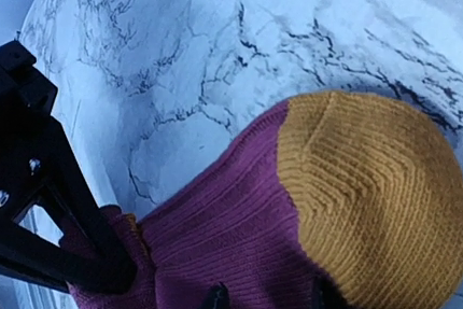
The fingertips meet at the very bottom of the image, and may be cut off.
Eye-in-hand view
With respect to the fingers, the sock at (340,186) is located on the right.
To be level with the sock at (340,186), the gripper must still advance 0.7 centimetres.
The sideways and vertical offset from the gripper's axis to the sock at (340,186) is 1.7 centimetres to the right and 3.5 centimetres up.
